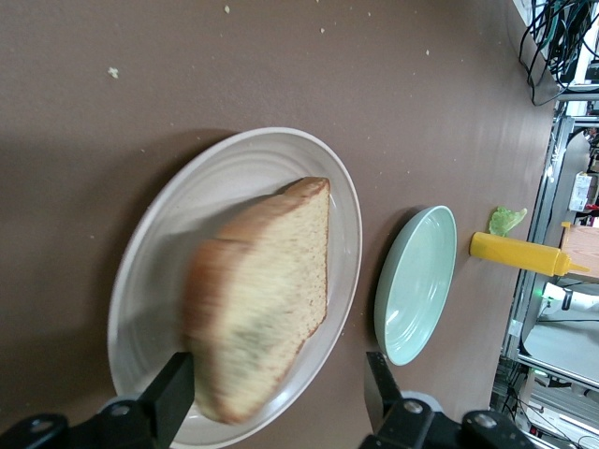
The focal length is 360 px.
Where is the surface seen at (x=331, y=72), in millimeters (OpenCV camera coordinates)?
(22, -117, 272)

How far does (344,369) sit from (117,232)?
292 mm

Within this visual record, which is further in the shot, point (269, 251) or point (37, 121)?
point (269, 251)

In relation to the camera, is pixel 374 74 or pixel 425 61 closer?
pixel 374 74

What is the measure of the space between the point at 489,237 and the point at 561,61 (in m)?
0.65

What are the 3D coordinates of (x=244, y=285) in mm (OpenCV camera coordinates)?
(-28, 27, 174)

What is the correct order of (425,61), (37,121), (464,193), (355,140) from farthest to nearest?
1. (464,193)
2. (425,61)
3. (355,140)
4. (37,121)

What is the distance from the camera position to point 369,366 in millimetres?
144

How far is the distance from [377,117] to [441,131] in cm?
16.7

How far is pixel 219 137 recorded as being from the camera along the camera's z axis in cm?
20.7

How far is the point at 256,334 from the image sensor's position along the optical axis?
18.4 cm

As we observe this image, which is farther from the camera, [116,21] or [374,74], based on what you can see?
[374,74]

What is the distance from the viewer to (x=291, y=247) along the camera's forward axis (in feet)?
0.66

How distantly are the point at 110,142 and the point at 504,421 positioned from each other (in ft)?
0.59

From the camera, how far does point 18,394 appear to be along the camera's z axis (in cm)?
15.5

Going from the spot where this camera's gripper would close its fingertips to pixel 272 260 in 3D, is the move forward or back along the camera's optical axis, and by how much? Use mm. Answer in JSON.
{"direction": "forward", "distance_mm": 25}

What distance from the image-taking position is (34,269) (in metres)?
0.15

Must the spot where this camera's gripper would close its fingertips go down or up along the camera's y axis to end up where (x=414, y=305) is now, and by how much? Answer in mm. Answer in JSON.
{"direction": "down", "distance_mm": 41}

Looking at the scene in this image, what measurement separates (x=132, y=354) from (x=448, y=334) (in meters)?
0.65

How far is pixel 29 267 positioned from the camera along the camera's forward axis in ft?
0.49

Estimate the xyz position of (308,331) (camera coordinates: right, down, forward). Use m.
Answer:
(0.004, 0.069, 0.243)

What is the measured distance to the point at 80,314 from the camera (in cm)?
16.8

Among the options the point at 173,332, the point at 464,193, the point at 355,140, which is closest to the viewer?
the point at 173,332

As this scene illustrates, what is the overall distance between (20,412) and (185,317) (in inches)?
3.14

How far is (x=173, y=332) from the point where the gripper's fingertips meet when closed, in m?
0.07

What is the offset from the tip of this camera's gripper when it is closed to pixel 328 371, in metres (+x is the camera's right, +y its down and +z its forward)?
(0.037, 0.081, 0.196)

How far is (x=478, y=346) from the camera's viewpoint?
3.203 ft
